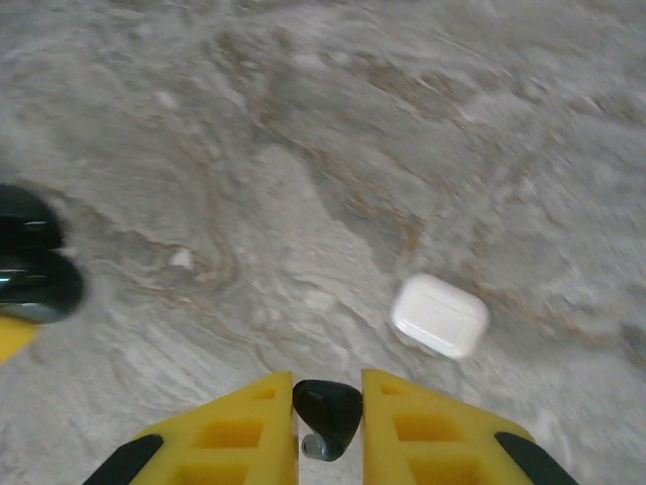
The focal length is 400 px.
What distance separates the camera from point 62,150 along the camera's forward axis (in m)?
0.432

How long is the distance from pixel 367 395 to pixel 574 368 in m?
0.236

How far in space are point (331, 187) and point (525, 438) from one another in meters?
0.283

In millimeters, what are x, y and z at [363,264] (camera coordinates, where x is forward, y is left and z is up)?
(306, -31, -16)

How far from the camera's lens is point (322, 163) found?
1.118ft

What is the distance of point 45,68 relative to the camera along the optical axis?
0.479 m

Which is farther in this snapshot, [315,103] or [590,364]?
[315,103]

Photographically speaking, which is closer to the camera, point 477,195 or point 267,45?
point 477,195

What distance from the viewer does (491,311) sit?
0.896 ft

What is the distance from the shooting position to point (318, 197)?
0.333m

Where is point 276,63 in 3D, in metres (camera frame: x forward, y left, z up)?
(0.386, 0.047, 0.177)

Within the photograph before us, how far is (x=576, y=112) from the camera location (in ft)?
0.969

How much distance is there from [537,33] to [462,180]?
0.143m

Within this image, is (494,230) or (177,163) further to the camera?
(177,163)

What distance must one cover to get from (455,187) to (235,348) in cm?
21.4

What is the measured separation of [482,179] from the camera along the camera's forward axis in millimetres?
300

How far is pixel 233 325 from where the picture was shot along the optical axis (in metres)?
0.321

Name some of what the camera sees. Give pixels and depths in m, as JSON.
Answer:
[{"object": "white case", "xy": [441, 316], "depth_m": 0.262}]
